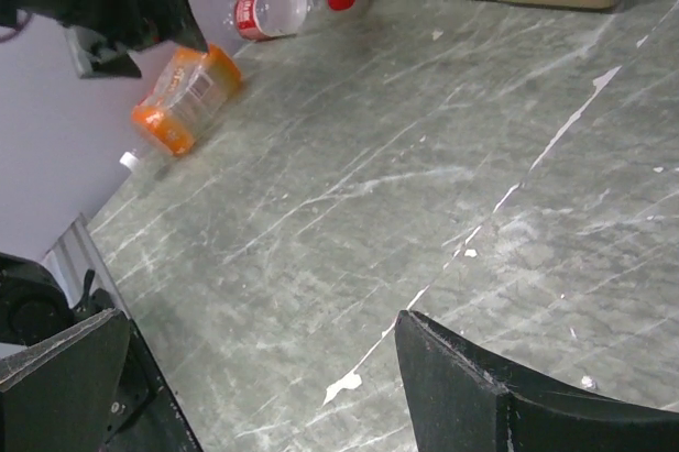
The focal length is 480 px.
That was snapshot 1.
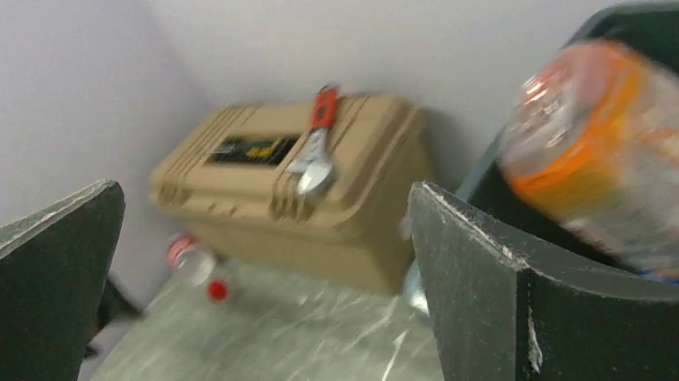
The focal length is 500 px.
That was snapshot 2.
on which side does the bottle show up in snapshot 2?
left
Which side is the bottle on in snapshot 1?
left
